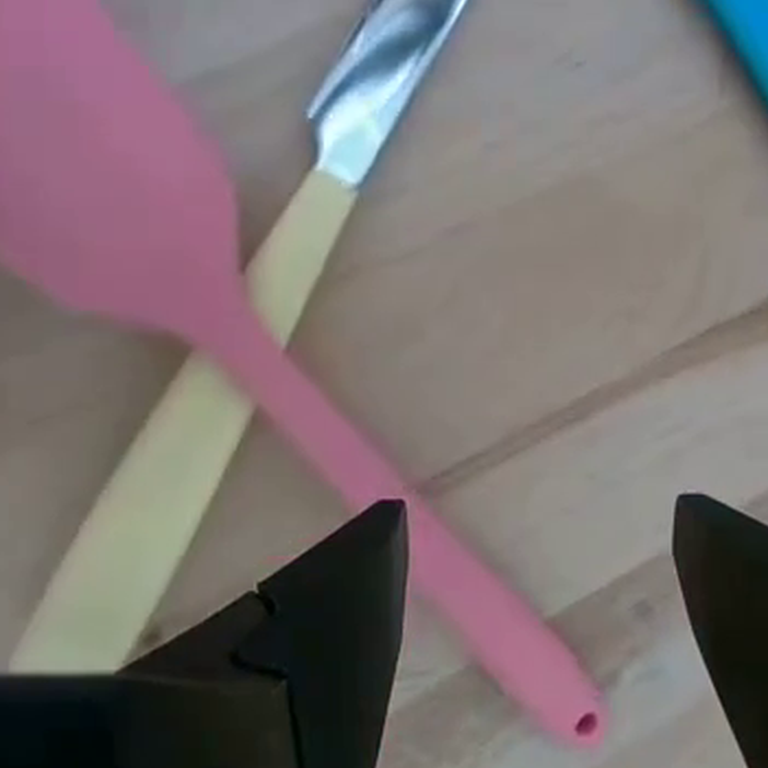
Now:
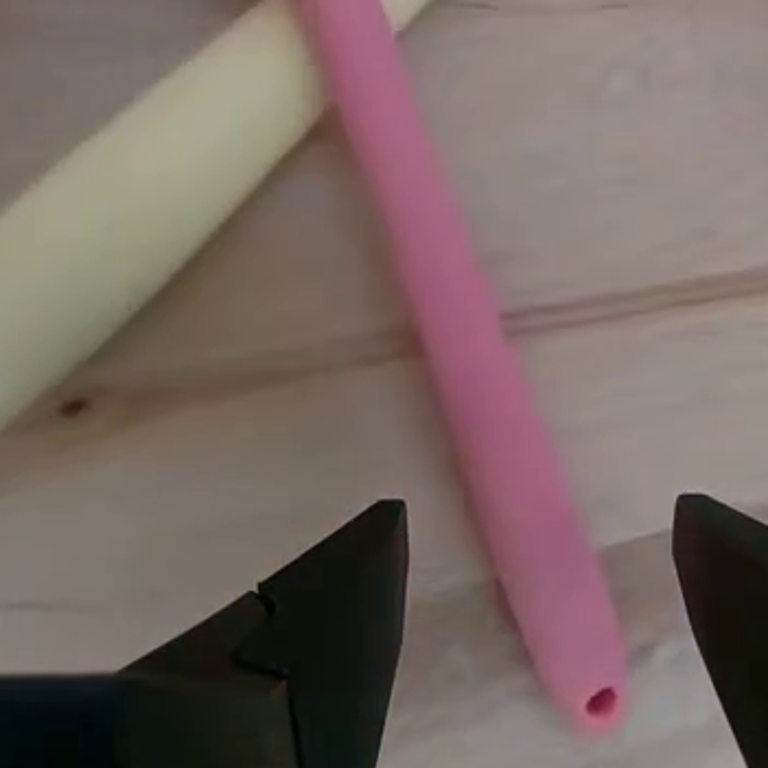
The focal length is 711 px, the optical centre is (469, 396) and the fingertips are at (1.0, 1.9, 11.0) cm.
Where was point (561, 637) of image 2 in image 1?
[538, 684]
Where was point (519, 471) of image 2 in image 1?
[469, 593]
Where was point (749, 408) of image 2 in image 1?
[649, 476]
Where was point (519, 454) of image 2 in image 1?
[465, 581]
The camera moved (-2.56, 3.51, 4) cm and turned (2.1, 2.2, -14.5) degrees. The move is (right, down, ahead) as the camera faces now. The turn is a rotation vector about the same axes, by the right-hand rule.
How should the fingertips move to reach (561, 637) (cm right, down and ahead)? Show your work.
Same point in image 1: (538, 684)
Lens distortion: small
Corrected for the turn = (538, 684) rotated by (-2.1, -2.2, 14.5) degrees = (433, 719)
Shift in x = 433 - 561 = -128 px
Pixels from centre = 433 - 469 = -36 px
Depth = (focal length * move right - pixels from centre * move ahead) / shift = (711 * (-2.56) - (-36) * 4) / (-128) = (-1820.16 - (-144)) / (-128) = -1676.16 / (-128) = 13.1 cm
Right of the camera = (x - centre x) * depth / focal length = (561 - 469) * 13.1 / 711 = 1.7 cm
Down from the camera = (y - centre y) * depth / focal length = (637 - 396) * 13.1 / 711 = 4.4 cm
Offset = (right, down, depth) - fingertips = (1.7, 4.4, 13.1) - (1.0, 1.9, 11.0) = (0.7, 2.5, 2.1) cm
Between the fingers? no
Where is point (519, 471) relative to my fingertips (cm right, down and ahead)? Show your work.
Same point in image 1: (469, 593)
Lens distortion: small
Corrected for the turn = (469, 593) rotated by (-2.1, -2.2, 14.5) degrees = (389, 612)
Shift in y = 612 - 471 = 141 px
Pixels from centre = 612 - 396 = 216 px
Depth = (focal length * move down - pixels from centre * move ahead) / shift = (711 * 3.51 - 216 * 4) / 141 = (2495.61 - 864) / 141 = 1631.61 / 141 = 11.6 cm
Right of the camera = (x - centre x) * depth / focal length = (519 - 469) * 11.6 / 711 = 0.8 cm
Down from the camera = (y - centre y) * depth / focal length = (471 - 396) * 11.6 / 711 = 1.2 cm
Offset = (right, down, depth) - fingertips = (0.8, 1.2, 11.6) - (1.0, 1.9, 11.0) = (-0.2, -0.7, 0.6) cm
Between the fingers? maybe
